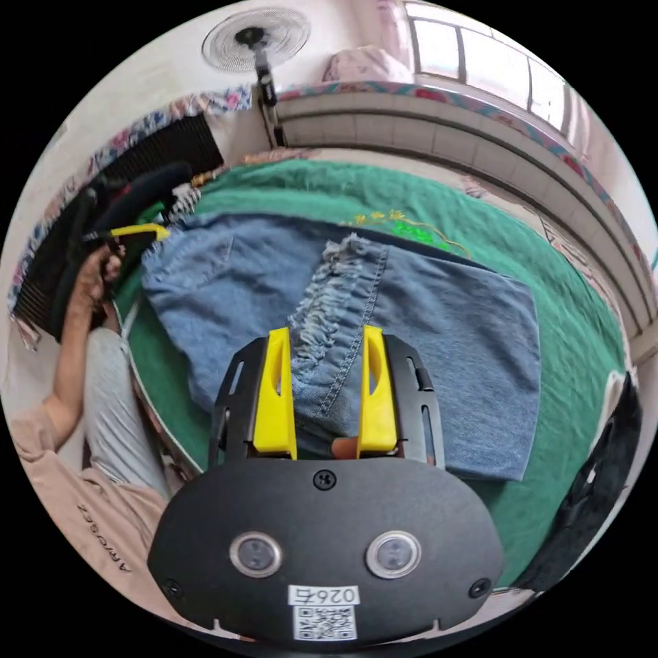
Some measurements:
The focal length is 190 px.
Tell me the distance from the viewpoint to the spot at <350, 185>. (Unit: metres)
0.569m
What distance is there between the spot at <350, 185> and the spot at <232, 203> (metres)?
0.491m
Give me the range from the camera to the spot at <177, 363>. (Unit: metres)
0.328m
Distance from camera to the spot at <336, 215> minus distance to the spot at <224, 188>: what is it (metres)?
-0.267m
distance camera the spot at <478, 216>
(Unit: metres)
0.441m
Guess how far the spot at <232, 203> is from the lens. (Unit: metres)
0.646m
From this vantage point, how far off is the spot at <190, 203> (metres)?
0.636m
